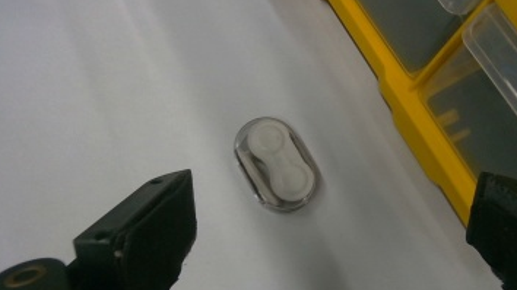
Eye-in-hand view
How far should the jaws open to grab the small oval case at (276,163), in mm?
40 millimetres.
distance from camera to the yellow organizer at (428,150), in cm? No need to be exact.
21 centimetres.
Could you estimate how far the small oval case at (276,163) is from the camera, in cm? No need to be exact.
20 centimetres.
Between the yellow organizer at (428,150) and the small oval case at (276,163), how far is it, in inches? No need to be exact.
4 inches.
